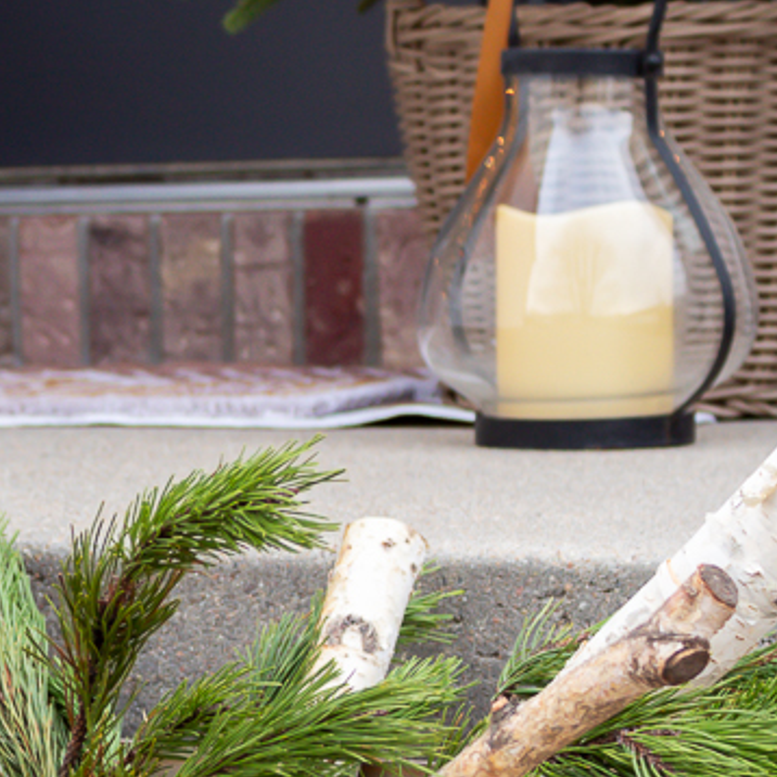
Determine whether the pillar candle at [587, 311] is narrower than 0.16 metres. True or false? True
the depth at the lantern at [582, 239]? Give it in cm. I'd estimate 229.7 centimetres.
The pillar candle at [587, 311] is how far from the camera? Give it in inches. It's about 90.8 inches away.
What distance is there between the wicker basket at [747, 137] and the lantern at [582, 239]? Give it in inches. The distance is about 12.4 inches.
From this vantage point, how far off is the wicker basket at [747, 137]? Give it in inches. About 100.2 inches.
